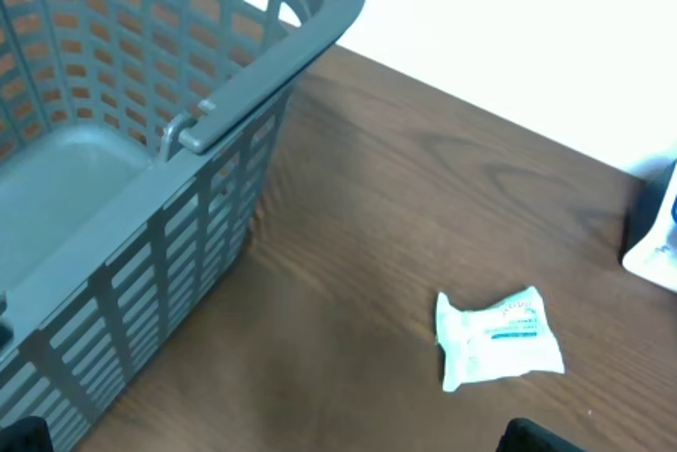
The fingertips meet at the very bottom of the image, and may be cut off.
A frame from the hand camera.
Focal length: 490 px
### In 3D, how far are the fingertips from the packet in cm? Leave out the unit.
39.3

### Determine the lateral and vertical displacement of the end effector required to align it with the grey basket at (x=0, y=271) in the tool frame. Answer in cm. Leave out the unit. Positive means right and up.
[-23.5, -11.3]

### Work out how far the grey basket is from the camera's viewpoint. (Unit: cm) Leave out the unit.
42.4

